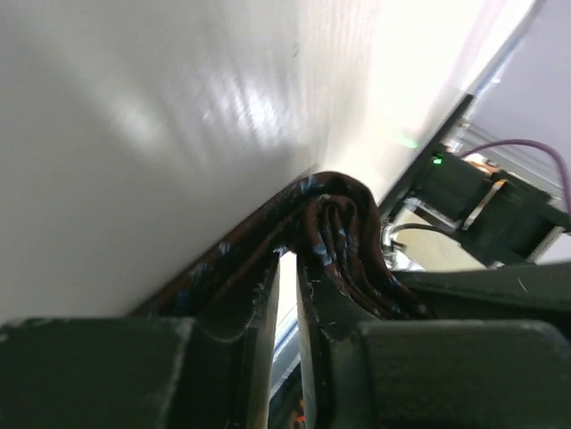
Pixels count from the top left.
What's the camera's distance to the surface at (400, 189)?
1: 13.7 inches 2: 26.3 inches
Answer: 1
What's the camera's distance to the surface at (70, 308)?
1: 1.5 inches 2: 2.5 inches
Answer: 2
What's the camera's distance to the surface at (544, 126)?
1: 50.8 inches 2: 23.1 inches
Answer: 2
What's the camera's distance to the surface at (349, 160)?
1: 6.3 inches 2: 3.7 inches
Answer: 1
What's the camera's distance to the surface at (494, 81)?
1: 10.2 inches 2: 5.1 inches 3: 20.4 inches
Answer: 3
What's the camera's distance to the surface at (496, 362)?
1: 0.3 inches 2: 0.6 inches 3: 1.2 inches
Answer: 3
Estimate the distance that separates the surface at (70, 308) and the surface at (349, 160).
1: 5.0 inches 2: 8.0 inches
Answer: 1
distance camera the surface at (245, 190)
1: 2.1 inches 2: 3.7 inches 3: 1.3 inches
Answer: 2
